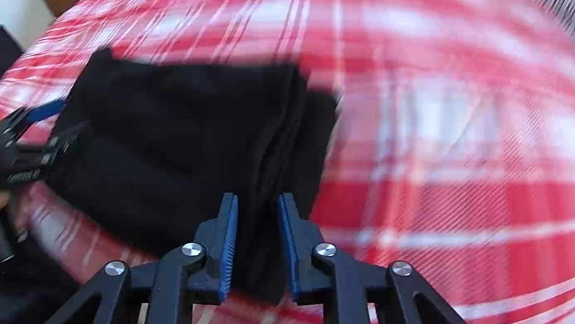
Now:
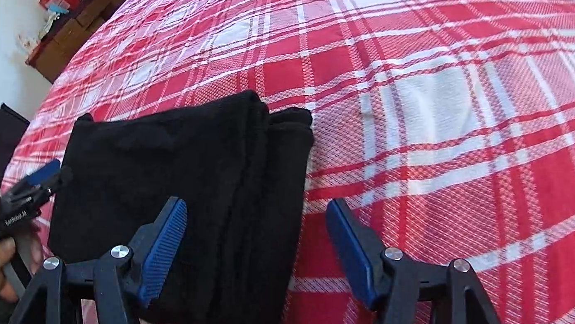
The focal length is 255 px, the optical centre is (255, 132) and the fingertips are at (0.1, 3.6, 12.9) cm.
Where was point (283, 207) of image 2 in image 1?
[305, 171]
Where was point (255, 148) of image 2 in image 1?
[292, 114]
